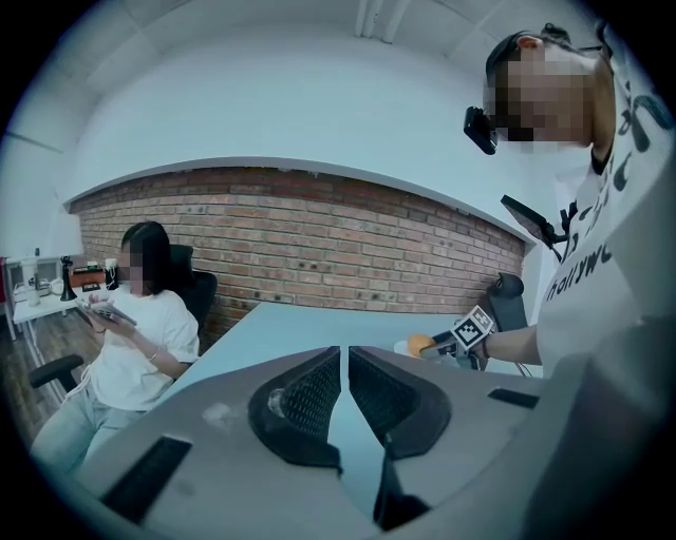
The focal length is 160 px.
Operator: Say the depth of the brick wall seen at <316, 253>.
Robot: around 77.7 cm
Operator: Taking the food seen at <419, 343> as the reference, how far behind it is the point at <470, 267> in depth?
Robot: around 46.8 cm
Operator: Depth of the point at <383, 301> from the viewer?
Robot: around 84.5 cm
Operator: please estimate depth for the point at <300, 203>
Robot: around 74.2 cm
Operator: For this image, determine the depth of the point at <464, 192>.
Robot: around 71.0 cm
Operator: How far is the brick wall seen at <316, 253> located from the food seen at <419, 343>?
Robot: around 58.4 cm
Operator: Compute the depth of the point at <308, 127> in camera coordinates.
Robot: around 58.2 cm
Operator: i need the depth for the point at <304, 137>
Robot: around 58.7 cm
